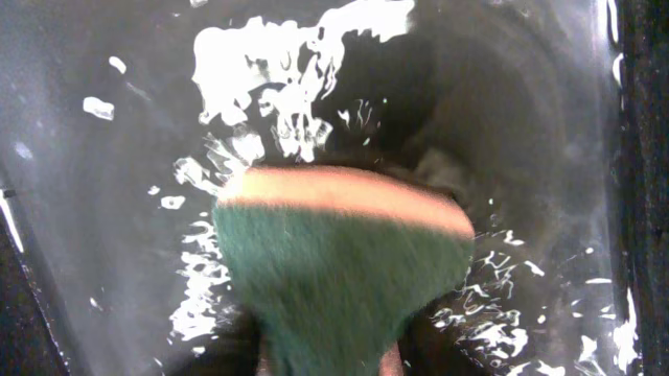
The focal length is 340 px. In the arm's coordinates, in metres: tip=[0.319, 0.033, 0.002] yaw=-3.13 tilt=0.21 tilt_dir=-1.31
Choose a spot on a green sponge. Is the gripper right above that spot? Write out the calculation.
Green sponge: at (345, 262)
Going straight down, the gripper lands at: (330, 311)
Error right in the picture ≈ 0.004 m
Error up in the picture ≈ 0.021 m
Picture right, in the arm's axes = (cos(yaw), sin(yaw)) = (cos(-3.13), sin(-3.13)) = (-1.000, -0.012)
Picture up, in the arm's axes = (-sin(yaw), cos(yaw)) = (0.012, -1.000)
Move = error right × picture right + error up × picture up = 0.004 × (-1.000, -0.012) + 0.021 × (0.012, -1.000) = (-0.004, -0.021) m
New position = tip + move = (0.319, 0.033) + (-0.004, -0.021) = (0.315, 0.012) m
Distance to move = √((-0.004)² + (-0.021)²) = 0.021 m
Lined up (within 0.02 m)? 0.021 ≥ 0.02, so no
